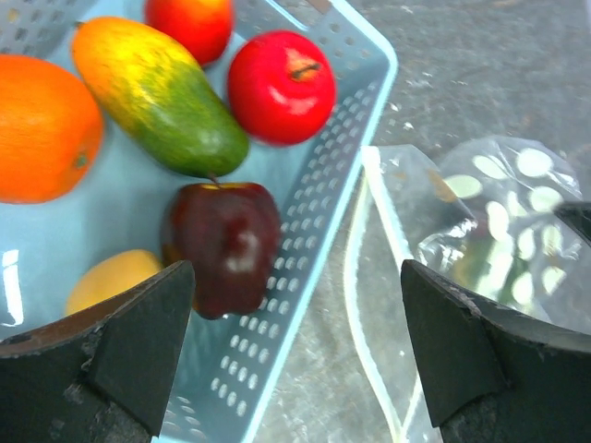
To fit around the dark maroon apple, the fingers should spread 3 in.
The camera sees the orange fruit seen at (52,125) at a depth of 7 in.
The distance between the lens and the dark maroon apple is 8 in.
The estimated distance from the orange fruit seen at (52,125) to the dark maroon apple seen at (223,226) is 4 in.
